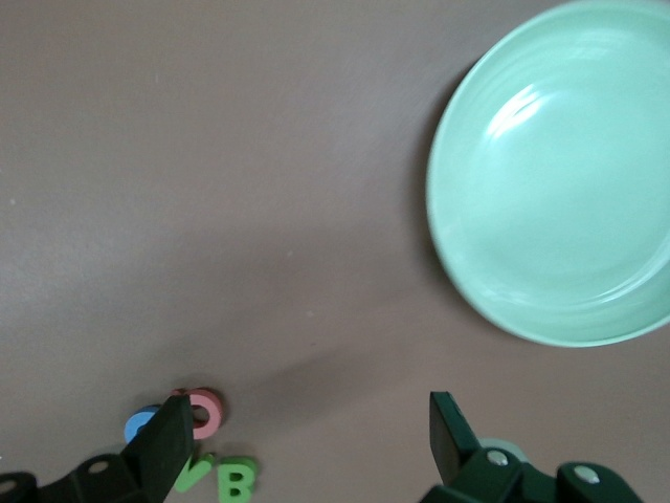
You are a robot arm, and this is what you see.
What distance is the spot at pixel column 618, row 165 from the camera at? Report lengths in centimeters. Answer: I'd say 25.5cm.
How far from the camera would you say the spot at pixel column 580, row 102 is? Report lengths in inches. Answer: The depth is 9.8in.
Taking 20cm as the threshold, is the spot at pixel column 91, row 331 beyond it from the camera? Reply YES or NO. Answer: YES
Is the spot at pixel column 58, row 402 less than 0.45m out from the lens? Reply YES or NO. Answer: YES
